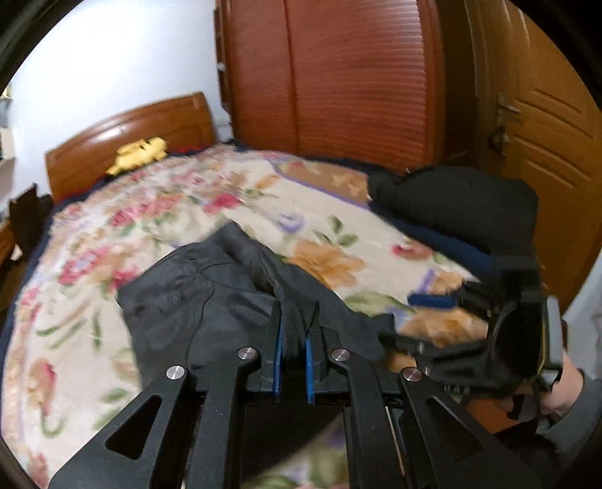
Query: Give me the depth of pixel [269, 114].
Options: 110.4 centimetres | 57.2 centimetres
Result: 110.4 centimetres
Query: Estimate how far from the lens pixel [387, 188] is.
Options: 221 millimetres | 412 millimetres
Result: 412 millimetres
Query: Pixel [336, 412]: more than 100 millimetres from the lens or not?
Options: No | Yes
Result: Yes
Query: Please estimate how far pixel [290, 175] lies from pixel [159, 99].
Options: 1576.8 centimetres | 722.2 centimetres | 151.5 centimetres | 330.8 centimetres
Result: 151.5 centimetres
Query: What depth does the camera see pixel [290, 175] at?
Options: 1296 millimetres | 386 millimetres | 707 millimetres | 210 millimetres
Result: 707 millimetres
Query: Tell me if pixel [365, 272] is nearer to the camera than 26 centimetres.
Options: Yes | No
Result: No
